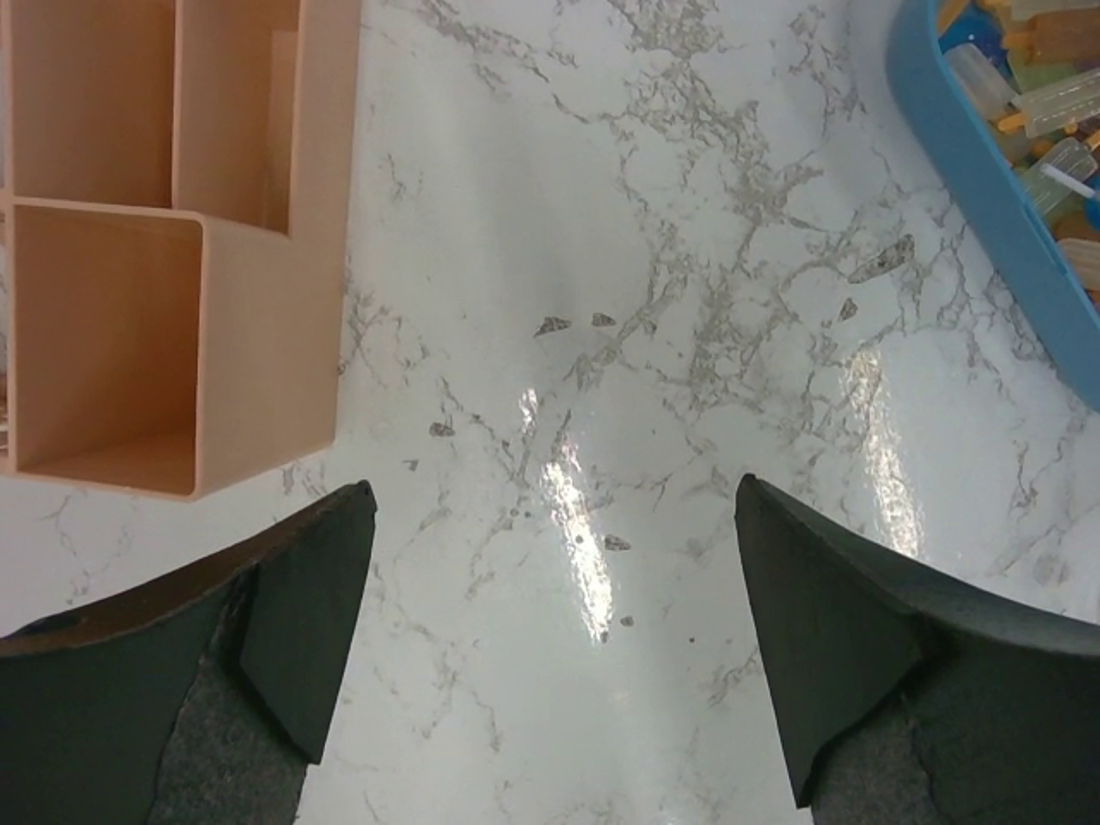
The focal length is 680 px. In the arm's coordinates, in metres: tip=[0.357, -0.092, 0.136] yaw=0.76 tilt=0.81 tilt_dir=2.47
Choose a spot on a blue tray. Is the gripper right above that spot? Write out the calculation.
Blue tray: pixel (1021, 248)
Spot straight below the gripper: (599, 438)
Offset right in the picture ≈ 0.139 m
Offset up in the picture ≈ 0.066 m
Picture right, in the arm's axes = (cos(yaw), sin(yaw)) = (cos(0.76), sin(0.76)) = (0.725, 0.689)
Picture up, in the arm's axes = (-sin(yaw), cos(yaw)) = (-0.689, 0.725)
Move = offset right * picture right + offset up * picture up = 0.139 * (0.725, 0.689) + 0.066 * (-0.689, 0.725) = (0.055, 0.144) m
Target = tip + move = (0.357, -0.092) + (0.055, 0.144) = (0.412, 0.052) m
Distance to move = sqrt(0.055^2 + 0.144^2) = 0.154 m
Lined up (within 0.02 m)? 0.154 >= 0.02, so no
